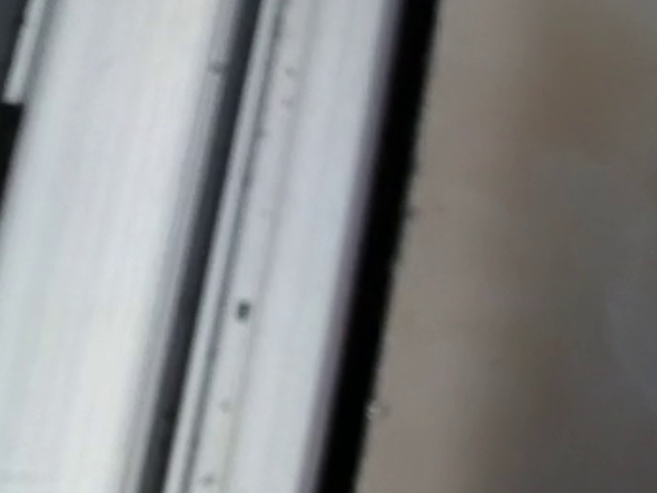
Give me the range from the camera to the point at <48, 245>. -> 4.1 inches
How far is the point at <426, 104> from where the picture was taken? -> 4.3 inches
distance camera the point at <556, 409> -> 4.1 inches
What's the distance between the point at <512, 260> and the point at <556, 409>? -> 0.7 inches
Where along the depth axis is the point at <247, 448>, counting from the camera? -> 4.0 inches
